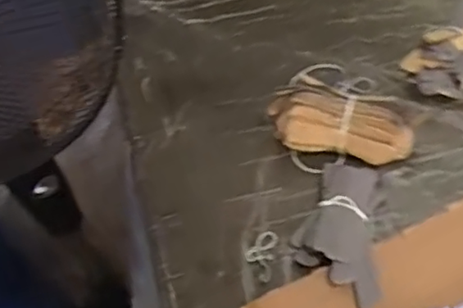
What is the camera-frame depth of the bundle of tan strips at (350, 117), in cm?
50.9
